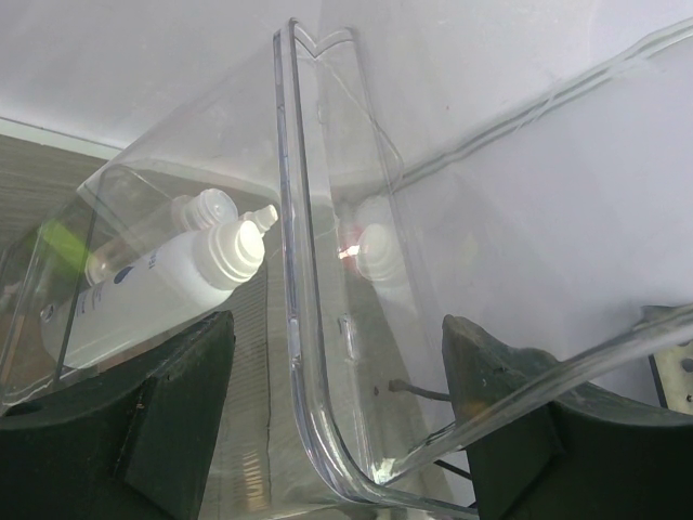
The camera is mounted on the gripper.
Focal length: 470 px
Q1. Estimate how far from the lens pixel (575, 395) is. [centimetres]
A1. 8.0 cm.

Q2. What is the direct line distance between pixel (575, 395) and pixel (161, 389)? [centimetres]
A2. I'd say 7.6 cm.

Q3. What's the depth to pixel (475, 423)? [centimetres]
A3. It's 11.4 cm away.

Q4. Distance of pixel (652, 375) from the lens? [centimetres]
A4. 77.0 cm, roughly.

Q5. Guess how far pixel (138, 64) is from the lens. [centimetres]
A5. About 46.6 cm.

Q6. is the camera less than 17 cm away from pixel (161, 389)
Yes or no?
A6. Yes

